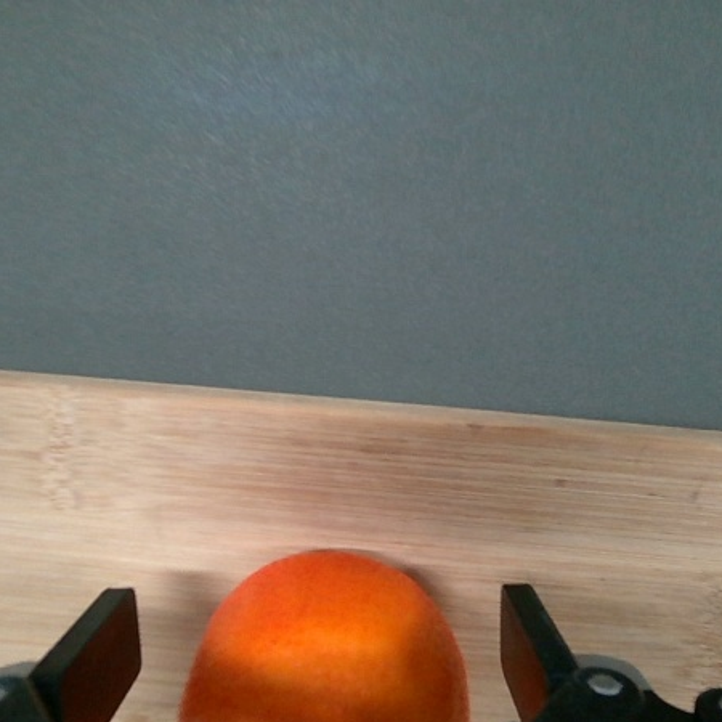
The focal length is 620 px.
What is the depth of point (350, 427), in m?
0.165
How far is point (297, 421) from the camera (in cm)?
16.5
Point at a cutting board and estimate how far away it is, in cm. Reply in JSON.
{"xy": [693, 554], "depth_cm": 16.4}
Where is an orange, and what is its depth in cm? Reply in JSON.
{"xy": [329, 661], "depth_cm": 12.7}
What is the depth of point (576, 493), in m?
0.163
